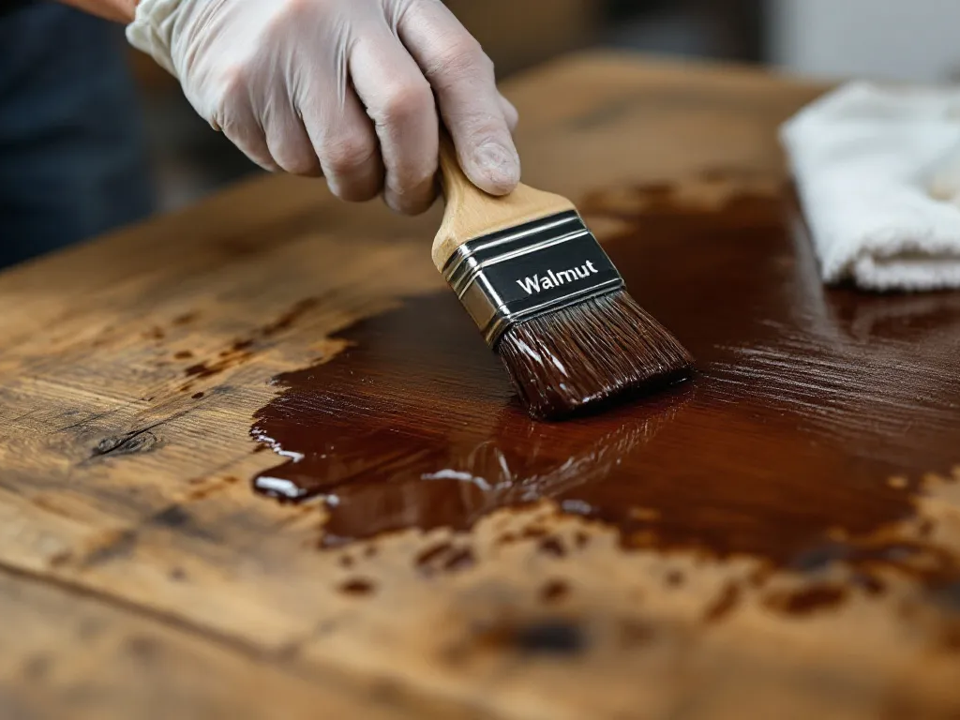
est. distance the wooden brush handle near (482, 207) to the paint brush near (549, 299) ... 3.9 centimetres
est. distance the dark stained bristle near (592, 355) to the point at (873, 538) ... 11.5 centimetres
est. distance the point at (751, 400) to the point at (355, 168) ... 15.6 centimetres
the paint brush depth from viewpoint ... 54.2 centimetres
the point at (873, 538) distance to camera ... 45.5 centimetres
